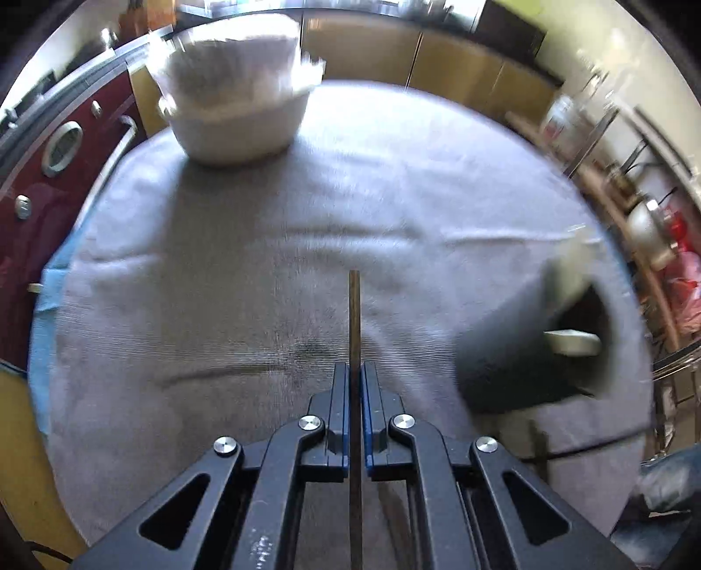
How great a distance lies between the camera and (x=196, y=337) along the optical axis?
0.17m

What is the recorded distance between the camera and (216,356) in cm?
16.8

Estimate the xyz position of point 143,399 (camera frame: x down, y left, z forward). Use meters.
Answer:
(0.071, 0.151, 0.144)

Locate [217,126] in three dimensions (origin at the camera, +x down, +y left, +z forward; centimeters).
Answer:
(-16.5, 12.5, 19.2)

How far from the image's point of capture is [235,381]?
16.3 centimetres

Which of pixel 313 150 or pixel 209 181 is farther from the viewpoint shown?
pixel 313 150

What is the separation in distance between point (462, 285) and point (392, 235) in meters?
0.08

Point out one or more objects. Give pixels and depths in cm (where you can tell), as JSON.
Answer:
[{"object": "white spoon", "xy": [570, 342], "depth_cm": 8.5}, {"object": "thin brown chopstick", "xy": [354, 316]}, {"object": "dark utensil holder", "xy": [517, 364], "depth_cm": 12.3}]

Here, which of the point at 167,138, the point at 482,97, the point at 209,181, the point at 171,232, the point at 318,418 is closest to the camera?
the point at 318,418

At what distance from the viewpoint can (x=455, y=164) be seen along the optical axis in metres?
0.31

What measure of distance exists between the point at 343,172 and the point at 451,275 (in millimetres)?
156

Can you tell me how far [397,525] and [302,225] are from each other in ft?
0.81

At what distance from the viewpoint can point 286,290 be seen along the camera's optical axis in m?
0.20

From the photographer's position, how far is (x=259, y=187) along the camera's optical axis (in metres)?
0.24

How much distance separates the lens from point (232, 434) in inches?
5.82

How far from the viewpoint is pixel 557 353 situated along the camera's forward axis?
0.312ft

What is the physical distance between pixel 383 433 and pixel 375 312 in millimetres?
132

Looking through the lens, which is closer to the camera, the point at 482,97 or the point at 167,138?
the point at 167,138
